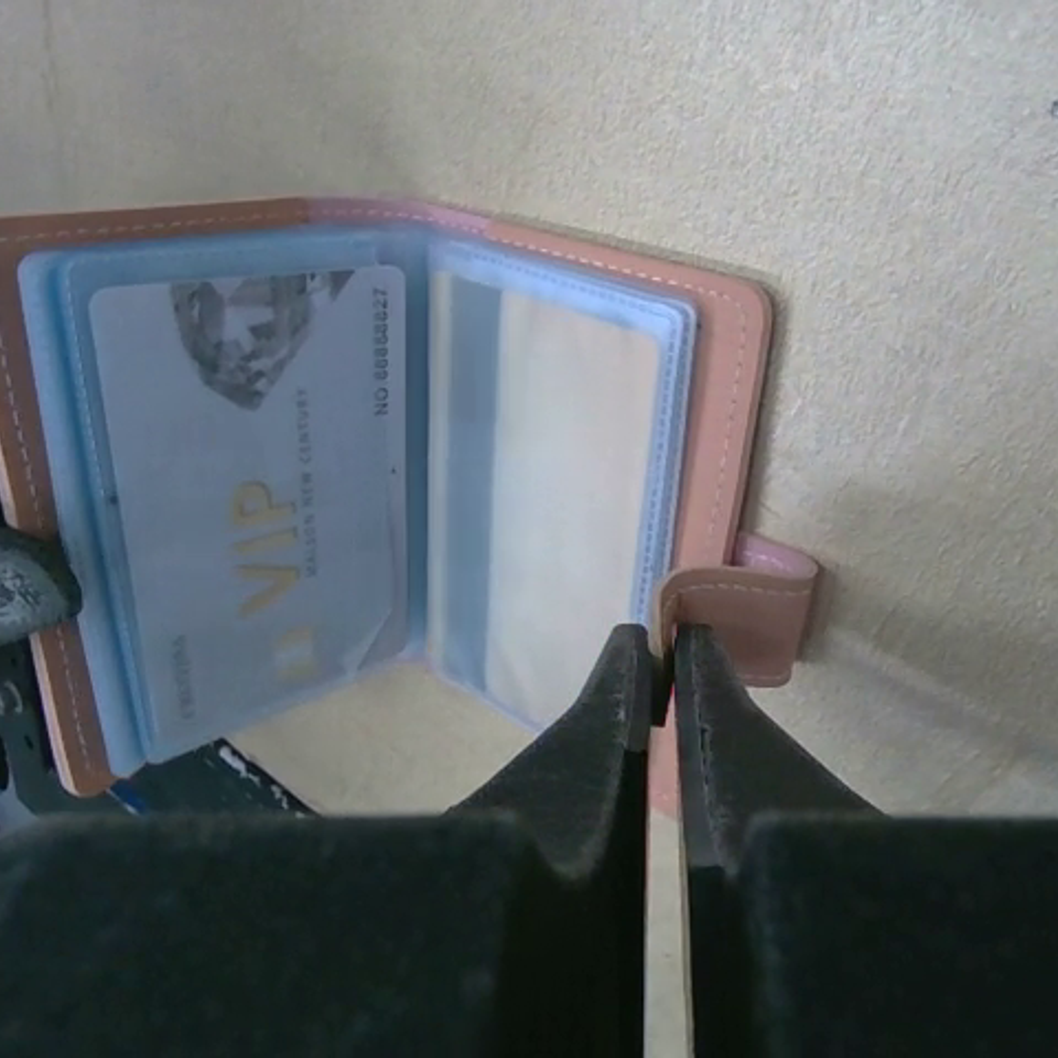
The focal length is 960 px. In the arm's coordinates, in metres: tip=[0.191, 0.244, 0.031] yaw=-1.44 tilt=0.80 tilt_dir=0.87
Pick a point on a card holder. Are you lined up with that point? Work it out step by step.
Card holder: pixel (366, 424)
Going straight down, the gripper lands at: (740, 597)
Error right in the image: about -0.071 m
Error up in the image: about 0.026 m
Image right, in the arm's axes = (cos(yaw), sin(yaw)) = (cos(-1.44), sin(-1.44)) = (0.130, -0.991)
Image up, in the arm's axes = (-sin(yaw), cos(yaw)) = (0.991, 0.130)
Move = error right * image right + error up * image up = -0.071 * (0.130, -0.991) + 0.026 * (0.991, 0.130) = (0.017, 0.074) m
Target = tip + move = (0.191, 0.244) + (0.017, 0.074) = (0.208, 0.318) m
Length of the move = sqrt(0.017^2 + 0.074^2) = 0.076 m
Lined up (within 0.02 m)? 0.076 >= 0.02, so no
